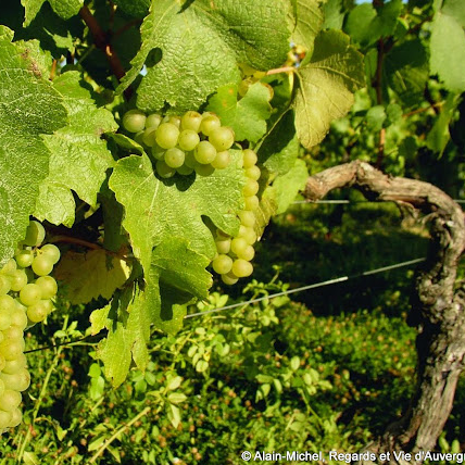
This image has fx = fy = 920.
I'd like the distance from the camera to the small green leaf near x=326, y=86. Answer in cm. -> about 63.3 cm
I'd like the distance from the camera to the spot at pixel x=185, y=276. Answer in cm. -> about 55.8 cm
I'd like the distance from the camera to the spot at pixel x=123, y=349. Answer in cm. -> about 57.2 cm
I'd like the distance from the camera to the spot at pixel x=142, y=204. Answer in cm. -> about 54.9 cm
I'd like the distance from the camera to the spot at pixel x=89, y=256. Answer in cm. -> about 63.4 cm
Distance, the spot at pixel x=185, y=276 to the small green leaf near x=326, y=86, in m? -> about 0.180 m
